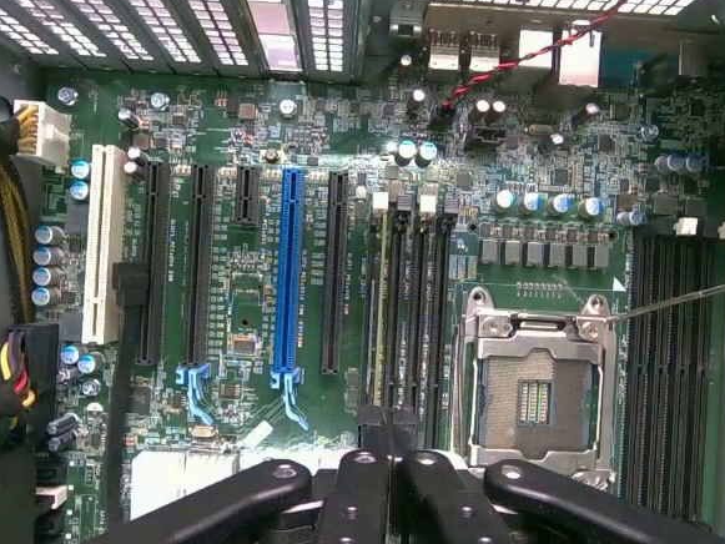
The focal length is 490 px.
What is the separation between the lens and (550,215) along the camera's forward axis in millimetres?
232

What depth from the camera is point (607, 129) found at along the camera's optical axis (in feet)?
0.77

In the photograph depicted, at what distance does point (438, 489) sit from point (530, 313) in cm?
14.7

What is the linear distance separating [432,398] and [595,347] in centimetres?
7.9

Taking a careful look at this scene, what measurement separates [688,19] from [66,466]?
330 millimetres

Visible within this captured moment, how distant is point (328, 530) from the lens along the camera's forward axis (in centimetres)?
7.9

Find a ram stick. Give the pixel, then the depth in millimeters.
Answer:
[383,315], 227 millimeters

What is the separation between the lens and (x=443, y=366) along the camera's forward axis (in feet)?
0.74

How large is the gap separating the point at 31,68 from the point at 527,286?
0.814 feet

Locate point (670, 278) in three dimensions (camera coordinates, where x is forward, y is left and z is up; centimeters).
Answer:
(23.1, -14.5, -0.3)

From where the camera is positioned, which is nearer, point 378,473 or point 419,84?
point 378,473

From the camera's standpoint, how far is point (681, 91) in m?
0.24

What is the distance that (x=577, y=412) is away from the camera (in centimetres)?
22.9

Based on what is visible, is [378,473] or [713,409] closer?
[378,473]

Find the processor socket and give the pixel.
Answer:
[533,388]

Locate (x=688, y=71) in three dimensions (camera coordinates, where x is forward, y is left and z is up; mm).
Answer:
(210, -140, 86)

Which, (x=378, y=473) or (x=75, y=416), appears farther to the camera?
(x=75, y=416)

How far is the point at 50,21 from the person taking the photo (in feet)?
0.59

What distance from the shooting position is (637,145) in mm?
235
